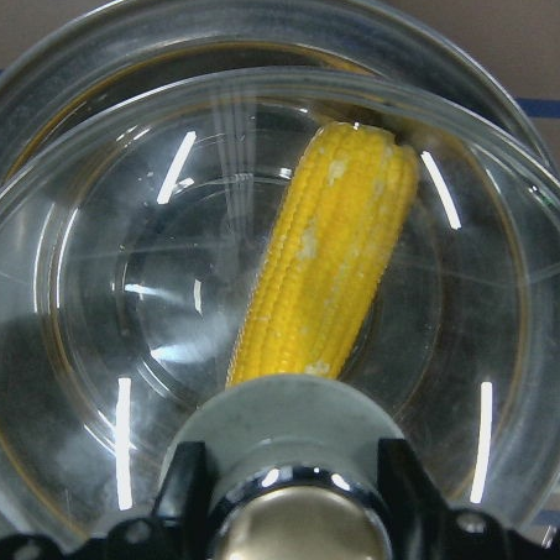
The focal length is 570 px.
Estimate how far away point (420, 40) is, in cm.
19.2
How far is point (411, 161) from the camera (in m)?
0.229
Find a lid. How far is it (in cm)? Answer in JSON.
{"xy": [80, 322], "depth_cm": 22.7}
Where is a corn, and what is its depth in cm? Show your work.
Location: (350, 194)
Opposite edges: (270, 243), (376, 285)
Size in the image = sqrt((376 - 270)^2 + (285 - 243)^2) = 114 px
Physical size: about 4.7 cm
Distance = focal length * physical size / size in the image = 570 * 4.7 / 114 = 23.5 cm
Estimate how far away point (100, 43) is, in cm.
19.2
